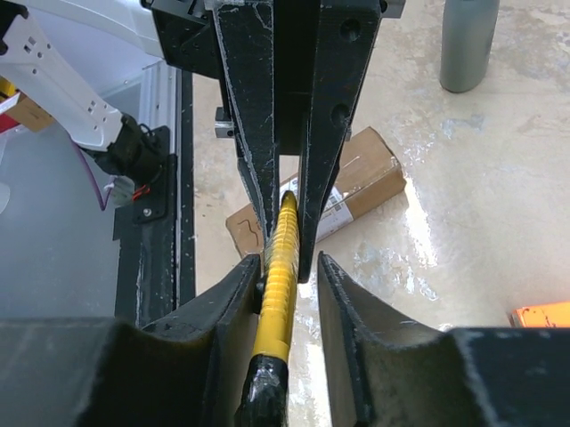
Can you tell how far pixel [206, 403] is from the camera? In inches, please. 2.4 in
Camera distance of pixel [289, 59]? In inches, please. 6.0 in
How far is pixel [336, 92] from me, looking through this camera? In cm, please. 14.1 cm
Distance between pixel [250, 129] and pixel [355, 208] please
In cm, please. 32.2 cm
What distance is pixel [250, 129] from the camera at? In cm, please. 14.9 cm
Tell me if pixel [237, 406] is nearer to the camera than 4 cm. no
